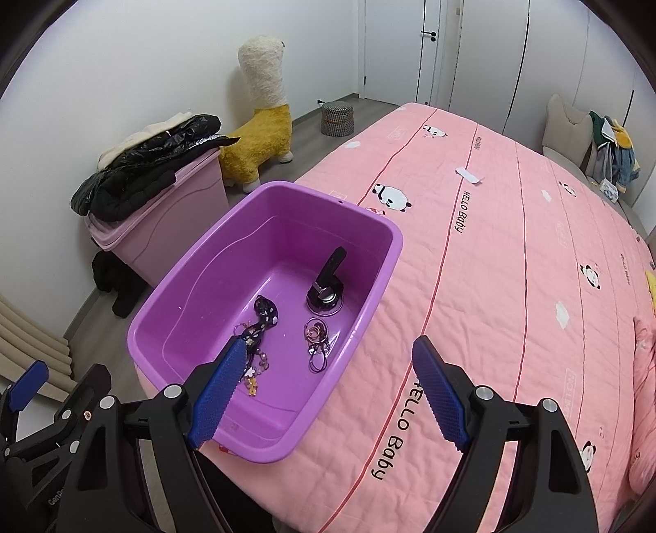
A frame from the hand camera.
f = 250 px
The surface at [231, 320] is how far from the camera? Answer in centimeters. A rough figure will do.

It's about 44 cm away.

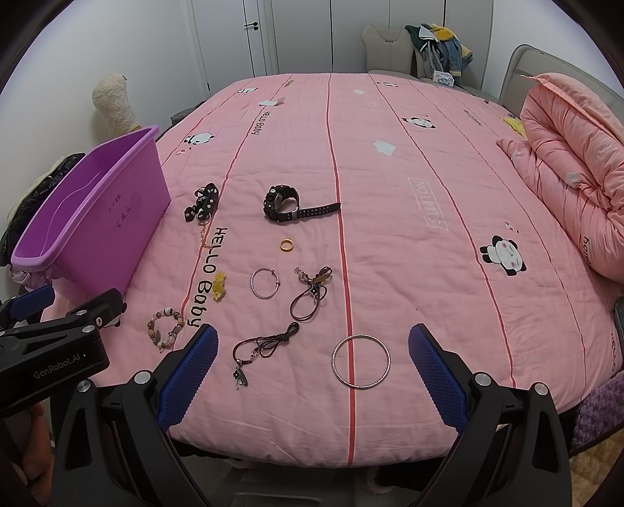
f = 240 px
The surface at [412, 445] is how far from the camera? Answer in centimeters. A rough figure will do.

It's about 21 cm away.

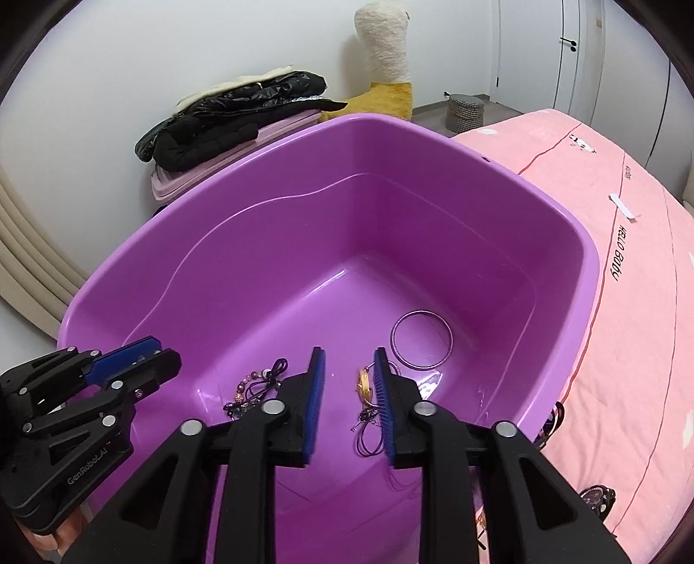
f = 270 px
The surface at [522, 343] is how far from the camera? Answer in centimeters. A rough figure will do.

It's about 14 cm away.

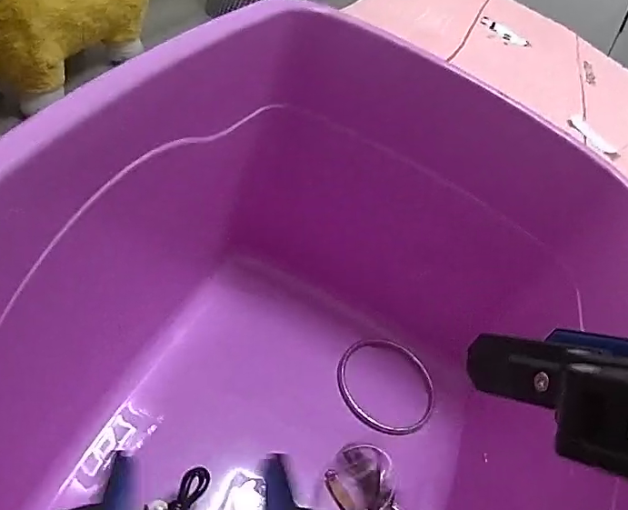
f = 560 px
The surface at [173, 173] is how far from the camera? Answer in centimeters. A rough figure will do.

It's about 25 cm away.

